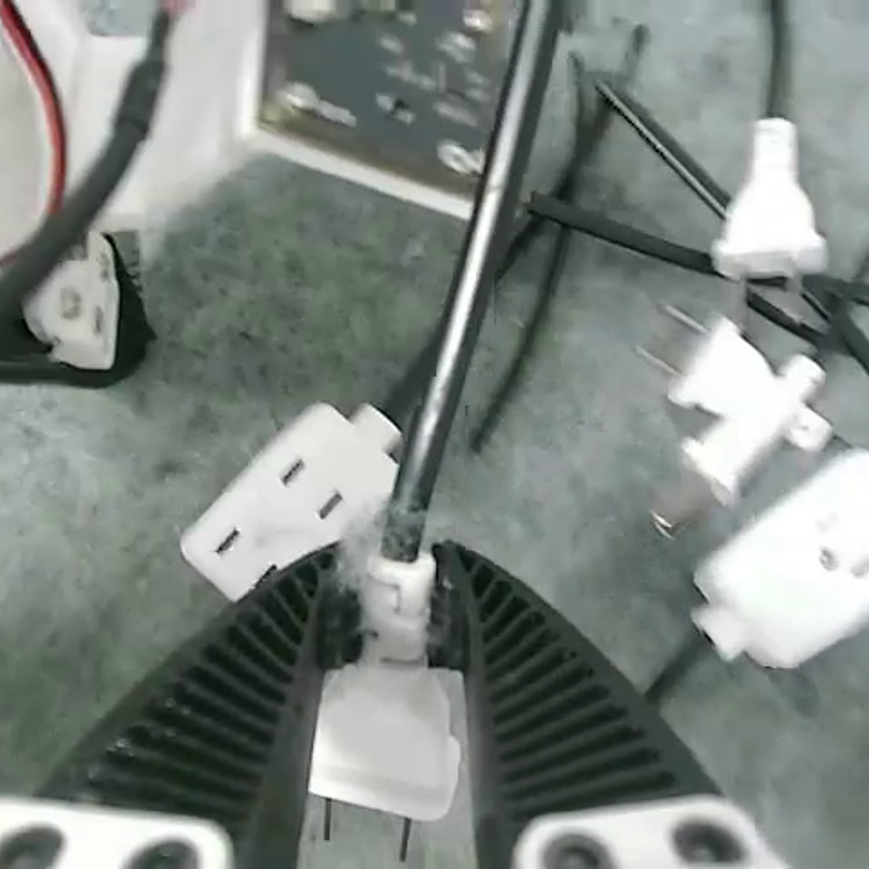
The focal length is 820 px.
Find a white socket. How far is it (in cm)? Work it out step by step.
Location: (288, 502)
Edges: (214, 586), (382, 417)
Apparent span = sqrt((382 - 214)^2 + (586 - 417)^2) = 238 px
True span: about 5.8 cm
Distance = focal length * true span / apparent span = 820 * 5.8 / 238 = 20.0 cm
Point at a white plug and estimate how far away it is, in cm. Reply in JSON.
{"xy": [388, 726], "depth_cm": 12.7}
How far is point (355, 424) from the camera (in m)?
0.20
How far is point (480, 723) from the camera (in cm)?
9.6
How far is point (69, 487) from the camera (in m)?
0.23
